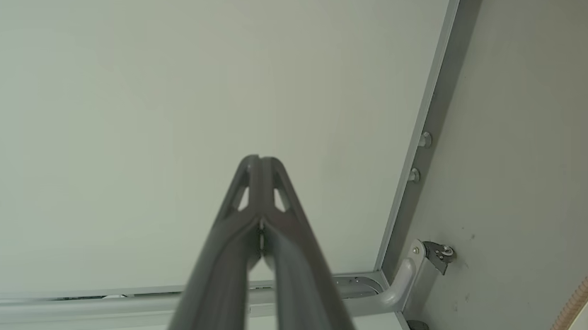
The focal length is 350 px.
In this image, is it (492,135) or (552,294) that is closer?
(552,294)

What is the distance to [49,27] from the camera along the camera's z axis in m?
0.513

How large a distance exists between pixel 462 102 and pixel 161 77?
600 millimetres

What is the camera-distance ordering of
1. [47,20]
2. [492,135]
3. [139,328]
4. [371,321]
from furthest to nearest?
[371,321] > [139,328] > [492,135] > [47,20]

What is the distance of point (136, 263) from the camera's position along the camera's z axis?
82.9cm

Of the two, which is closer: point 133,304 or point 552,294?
point 552,294

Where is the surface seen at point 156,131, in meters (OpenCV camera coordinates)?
(-0.274, -0.066, 0.657)

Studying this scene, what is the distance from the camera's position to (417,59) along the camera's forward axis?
0.683m

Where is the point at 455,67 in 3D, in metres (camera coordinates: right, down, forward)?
(0.335, -0.205, 0.751)

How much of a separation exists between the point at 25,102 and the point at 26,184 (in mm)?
190

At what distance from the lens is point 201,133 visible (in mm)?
680

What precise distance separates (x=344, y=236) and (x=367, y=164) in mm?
219

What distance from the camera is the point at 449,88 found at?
775mm

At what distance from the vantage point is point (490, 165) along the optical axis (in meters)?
0.680

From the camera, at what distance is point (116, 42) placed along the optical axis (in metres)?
0.553

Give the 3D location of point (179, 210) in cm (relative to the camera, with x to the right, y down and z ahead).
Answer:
(-26.1, 10.6, 77.1)

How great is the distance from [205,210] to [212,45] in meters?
0.377

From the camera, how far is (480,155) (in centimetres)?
70.2

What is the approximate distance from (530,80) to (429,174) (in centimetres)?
33.0

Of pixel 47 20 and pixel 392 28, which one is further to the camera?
pixel 392 28

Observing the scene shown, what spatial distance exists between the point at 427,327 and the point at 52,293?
0.946 meters

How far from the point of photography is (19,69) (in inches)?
21.03

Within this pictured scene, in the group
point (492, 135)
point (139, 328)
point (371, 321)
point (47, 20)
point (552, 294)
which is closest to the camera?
point (47, 20)
